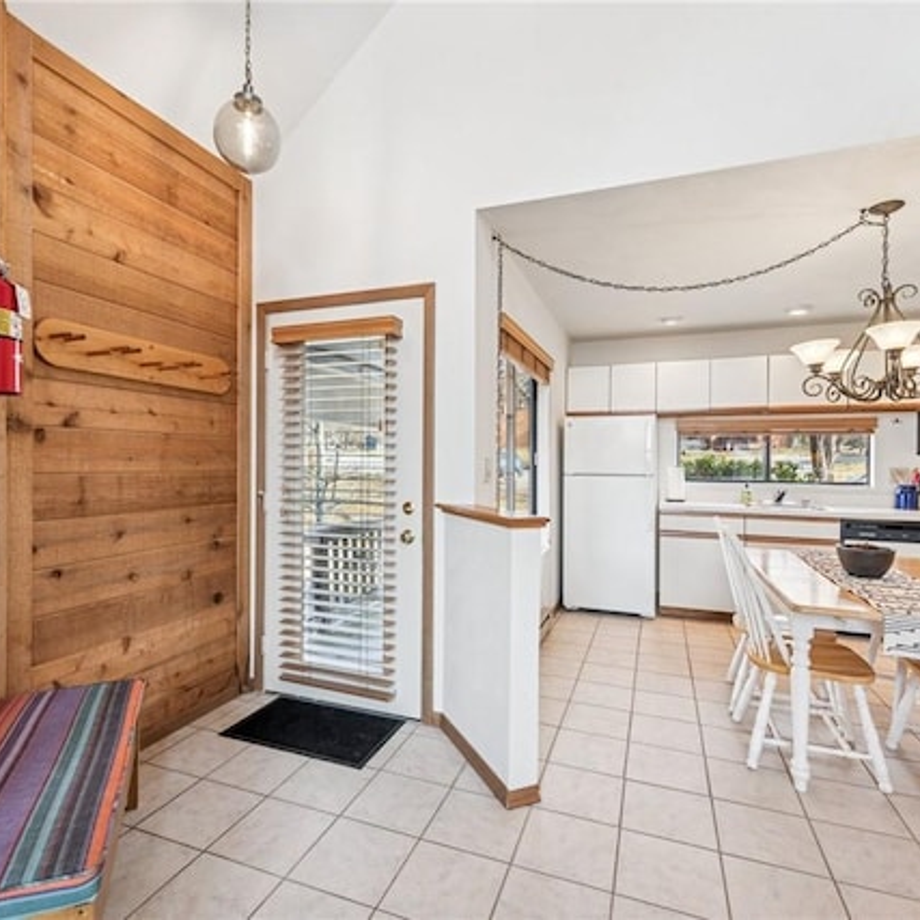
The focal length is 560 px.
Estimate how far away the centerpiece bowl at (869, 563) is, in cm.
266.0
